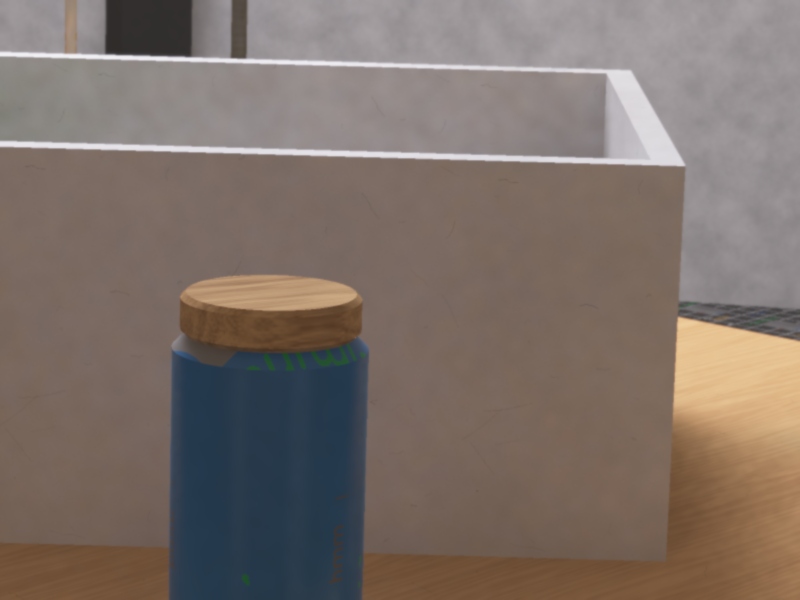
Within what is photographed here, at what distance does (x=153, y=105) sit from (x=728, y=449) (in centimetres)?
34.0

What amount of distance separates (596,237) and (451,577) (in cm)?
15.3

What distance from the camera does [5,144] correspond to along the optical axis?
1.191m

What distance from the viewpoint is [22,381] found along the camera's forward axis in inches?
47.49

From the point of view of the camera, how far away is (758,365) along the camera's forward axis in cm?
158.4

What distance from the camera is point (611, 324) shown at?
3.938 ft

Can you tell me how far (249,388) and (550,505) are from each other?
0.262 metres

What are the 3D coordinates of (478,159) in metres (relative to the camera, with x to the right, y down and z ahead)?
(0.032, -0.058, 1.187)

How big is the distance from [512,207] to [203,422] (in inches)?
9.36

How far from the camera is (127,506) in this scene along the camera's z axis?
121.7 centimetres

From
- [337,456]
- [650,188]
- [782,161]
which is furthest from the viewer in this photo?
[782,161]

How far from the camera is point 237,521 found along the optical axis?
999 millimetres

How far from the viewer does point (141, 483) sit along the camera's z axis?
1.215 m

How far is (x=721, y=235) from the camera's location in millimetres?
4679

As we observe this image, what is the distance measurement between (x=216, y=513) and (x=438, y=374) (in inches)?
8.77

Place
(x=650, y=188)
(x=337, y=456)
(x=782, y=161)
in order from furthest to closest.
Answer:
(x=782, y=161), (x=650, y=188), (x=337, y=456)

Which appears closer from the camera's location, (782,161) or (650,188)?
(650,188)

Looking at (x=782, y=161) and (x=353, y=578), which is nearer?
(x=353, y=578)

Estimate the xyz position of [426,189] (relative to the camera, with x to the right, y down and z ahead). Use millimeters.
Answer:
(11, -46, 1189)

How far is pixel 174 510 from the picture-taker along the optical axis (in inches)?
40.14

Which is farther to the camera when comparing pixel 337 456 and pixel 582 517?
pixel 582 517

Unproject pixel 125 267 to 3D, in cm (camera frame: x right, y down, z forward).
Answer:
(-11.4, -1.4, 119.6)

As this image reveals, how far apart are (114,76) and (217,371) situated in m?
0.503
